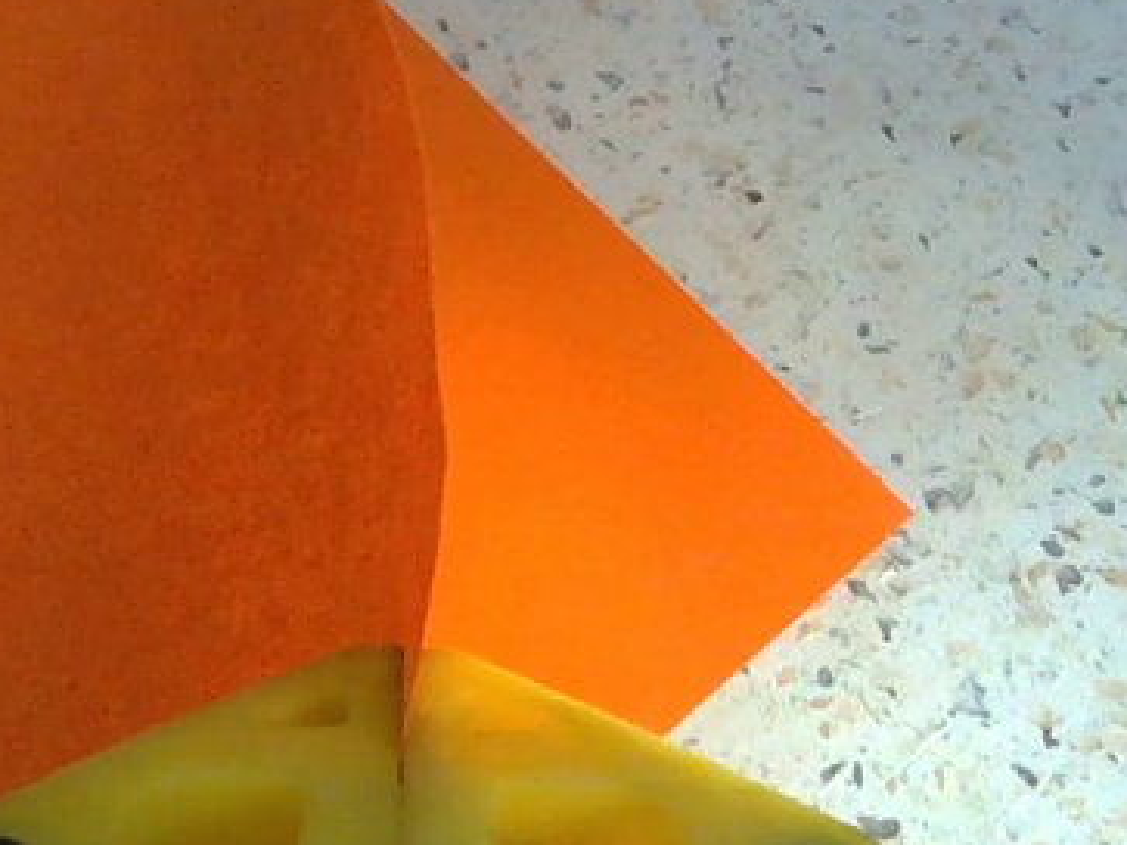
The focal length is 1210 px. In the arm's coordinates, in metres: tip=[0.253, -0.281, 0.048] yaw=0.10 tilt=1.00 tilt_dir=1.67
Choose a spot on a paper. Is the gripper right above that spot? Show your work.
Paper: pixel (76, 219)
Spot straight below the gripper: (399, 788)
Offset right in the image: about -0.042 m
Offset up in the image: about 0.066 m
Image right, in the arm's axes = (cos(yaw), sin(yaw)) = (cos(0.10), sin(0.10)) = (0.995, 0.100)
Image up, in the arm's axes = (-sin(yaw), cos(yaw)) = (-0.100, 0.995)
Move = offset right * image right + offset up * image up = -0.042 * (0.995, 0.100) + 0.066 * (-0.100, 0.995) = (-0.048, 0.061) m
Target = tip + move = (0.253, -0.281) + (-0.048, 0.061) = (0.205, -0.220) m
Distance to move = sqrt((-0.048)^2 + 0.061^2) = 0.078 m
Lined up (within 0.02 m)? 0.078 >= 0.02, so no
